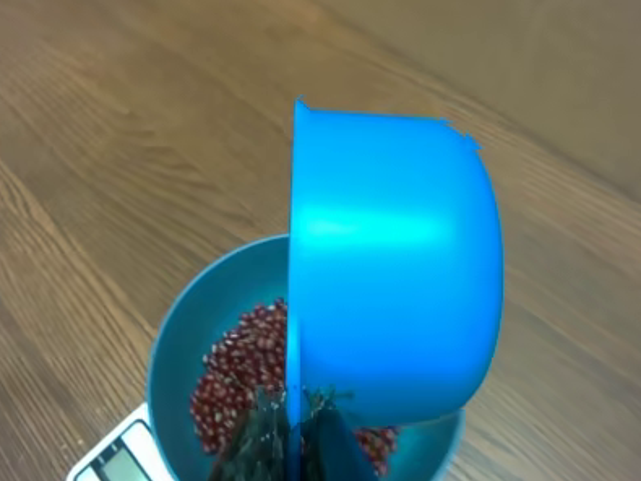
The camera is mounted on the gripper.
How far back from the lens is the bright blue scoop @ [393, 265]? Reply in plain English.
Estimated at 105 millimetres.

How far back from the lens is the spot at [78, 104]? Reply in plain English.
Estimated at 517 millimetres.

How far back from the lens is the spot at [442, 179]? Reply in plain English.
Estimated at 113 millimetres.

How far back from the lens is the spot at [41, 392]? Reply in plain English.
Estimated at 368 millimetres.

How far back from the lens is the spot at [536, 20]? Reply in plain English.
Estimated at 433 millimetres.

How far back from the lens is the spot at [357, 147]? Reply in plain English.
Estimated at 115 millimetres.

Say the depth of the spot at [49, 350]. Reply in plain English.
385 millimetres, roughly.

